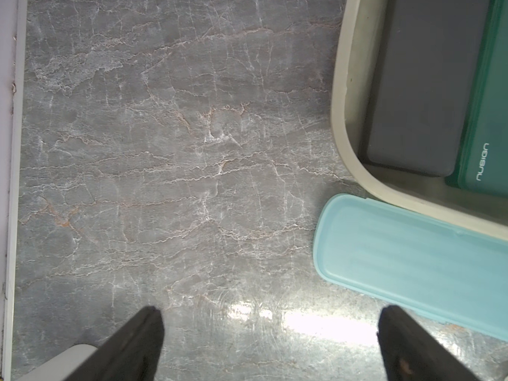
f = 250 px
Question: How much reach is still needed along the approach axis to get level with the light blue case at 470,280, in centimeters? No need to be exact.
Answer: approximately 9 centimeters

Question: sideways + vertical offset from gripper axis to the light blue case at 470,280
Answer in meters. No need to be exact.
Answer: 0.17 meters right / 0.08 meters down

